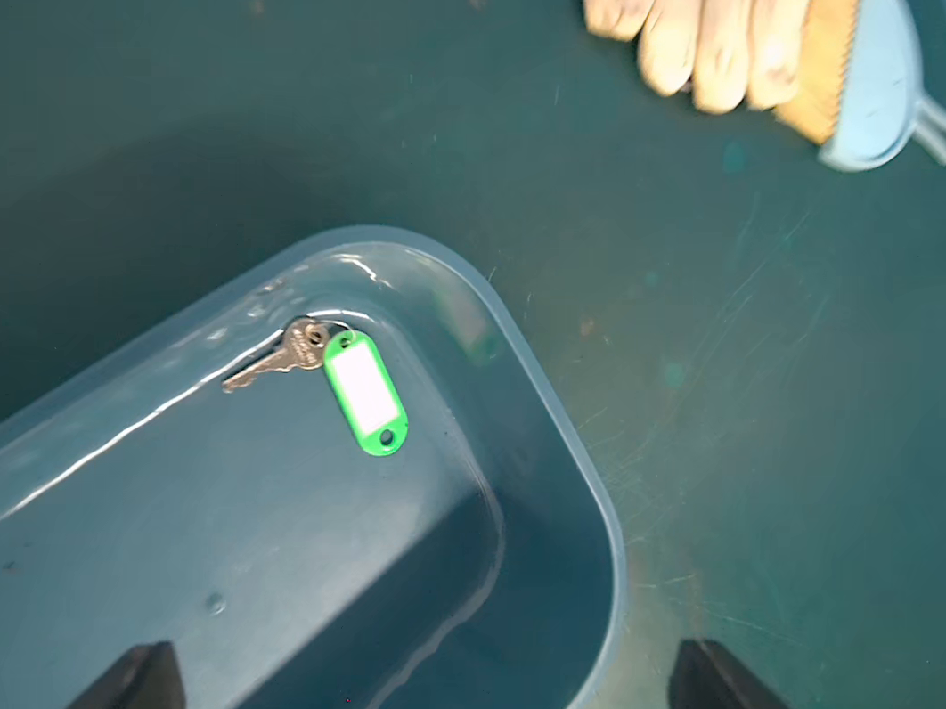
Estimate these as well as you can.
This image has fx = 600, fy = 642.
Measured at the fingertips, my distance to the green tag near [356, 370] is 13.7 centimetres.
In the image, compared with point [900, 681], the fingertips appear higher.
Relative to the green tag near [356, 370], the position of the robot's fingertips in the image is lower.
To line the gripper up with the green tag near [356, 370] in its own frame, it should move 2.7 centimetres left and 3.8 centimetres down.
